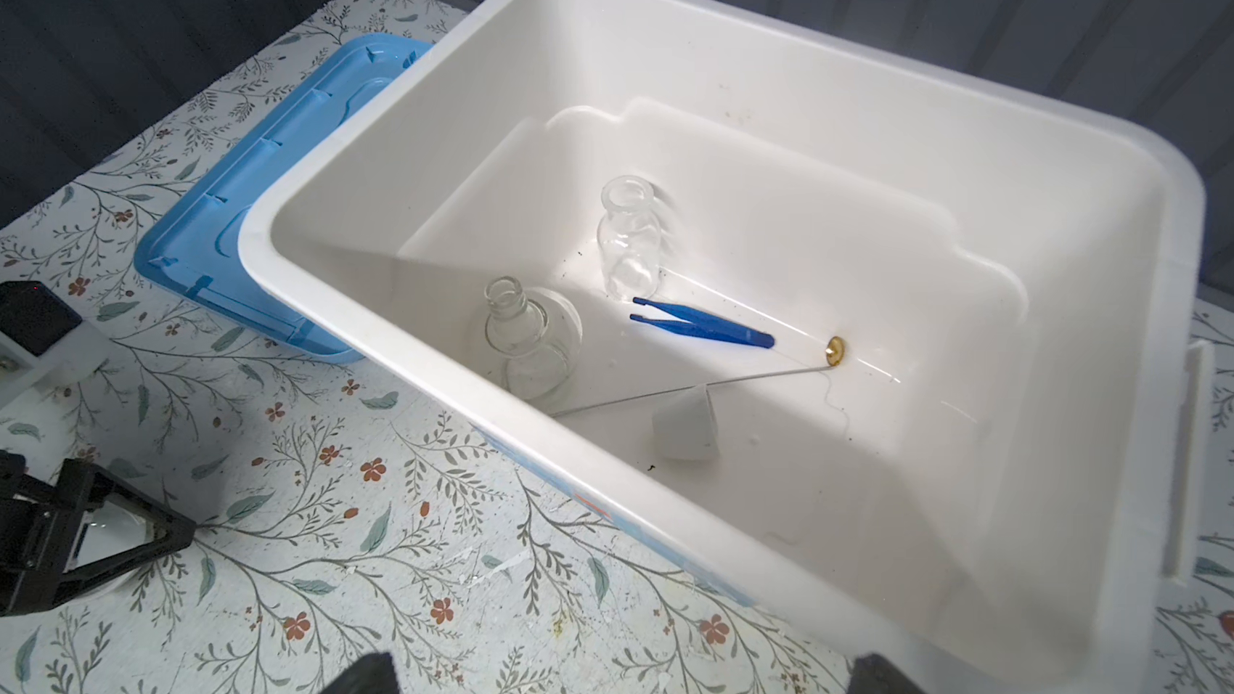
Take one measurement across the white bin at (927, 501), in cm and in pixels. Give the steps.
True size: about 32.5 cm
Edges: (412, 67), (1169, 491)
Size in the image = sqrt((1169 - 412)^2 + (491 - 67)^2) = 868 px
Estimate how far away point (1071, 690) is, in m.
0.12
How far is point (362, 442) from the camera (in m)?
0.34
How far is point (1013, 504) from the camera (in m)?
0.18
